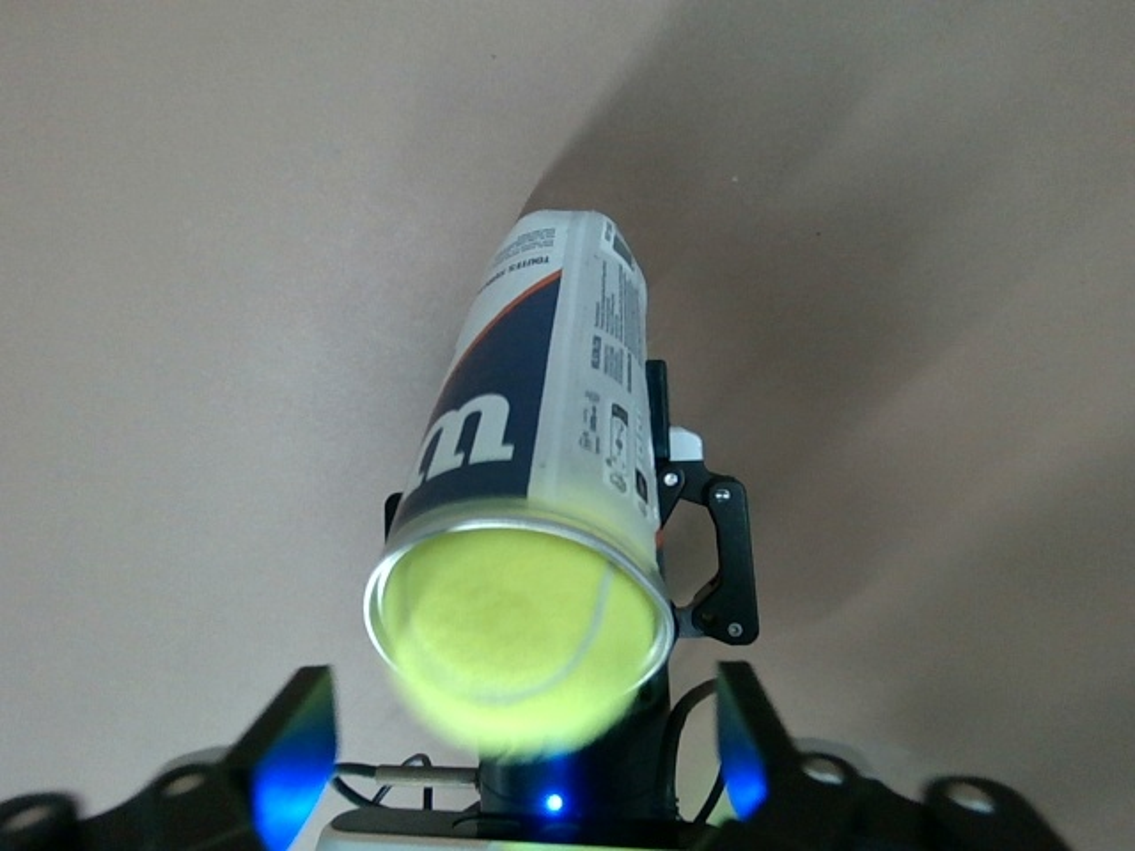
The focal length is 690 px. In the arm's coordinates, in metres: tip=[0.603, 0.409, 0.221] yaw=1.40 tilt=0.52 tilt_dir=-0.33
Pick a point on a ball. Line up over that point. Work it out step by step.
Ball: pixel (518, 648)
Where the gripper would land: (529, 660)
Error right in the image ~ -0.002 m
Error up in the image ~ 0.003 m
Image right, in the arm's axes = (cos(yaw), sin(yaw)) = (cos(1.40), sin(1.40)) = (0.170, 0.985)
Image up, in the arm's axes = (-sin(yaw), cos(yaw)) = (-0.985, 0.170)
Move = error right * image right + error up * image up = -0.002 * (0.170, 0.985) + 0.003 * (-0.985, 0.170) = (-0.003, -0.001) m
Target = tip + move = (0.603, 0.409) + (-0.003, -0.001) = (0.600, 0.408) m
Length of the move = sqrt((-0.003)**2 + (-0.001)**2) = 0.003 m
Lined up to begin with (within 0.02 m)? 0.003 < 0.02, so yes
